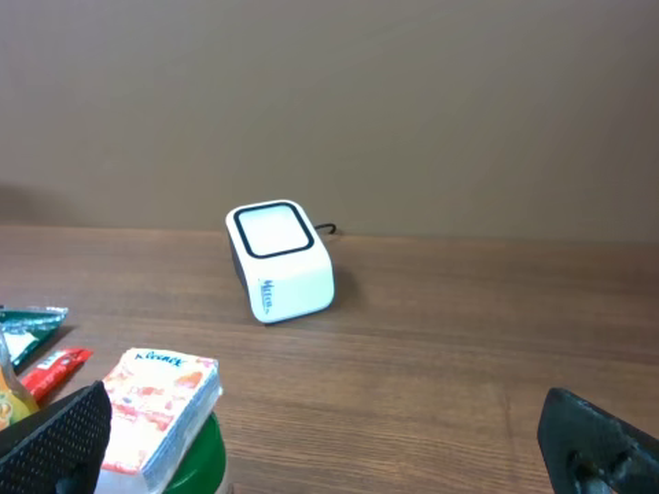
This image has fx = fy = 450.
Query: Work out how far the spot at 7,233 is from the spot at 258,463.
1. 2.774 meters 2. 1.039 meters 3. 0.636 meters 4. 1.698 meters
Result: 3.
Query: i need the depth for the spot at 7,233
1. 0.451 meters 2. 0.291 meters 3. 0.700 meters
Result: 3.
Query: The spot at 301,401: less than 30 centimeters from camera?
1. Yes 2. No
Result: 2.
